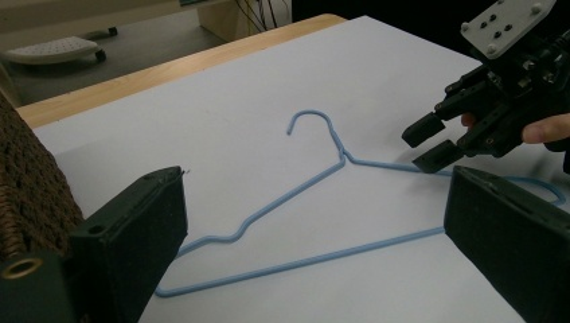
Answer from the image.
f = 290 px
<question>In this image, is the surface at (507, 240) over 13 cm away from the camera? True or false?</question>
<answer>false</answer>
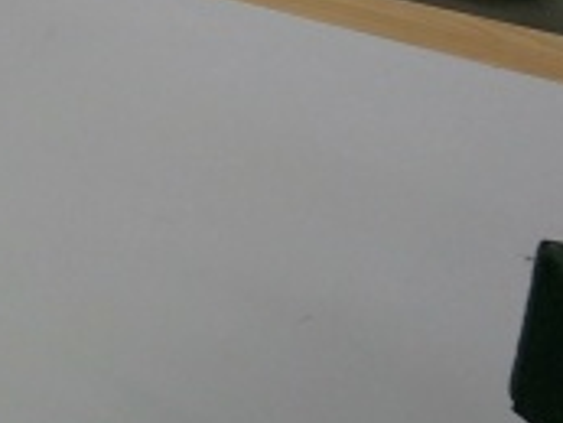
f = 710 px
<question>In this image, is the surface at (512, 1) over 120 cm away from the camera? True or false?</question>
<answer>true</answer>
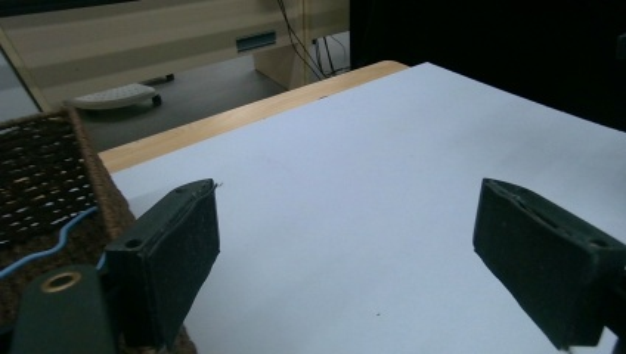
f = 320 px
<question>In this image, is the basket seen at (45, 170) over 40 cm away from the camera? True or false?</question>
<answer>false</answer>
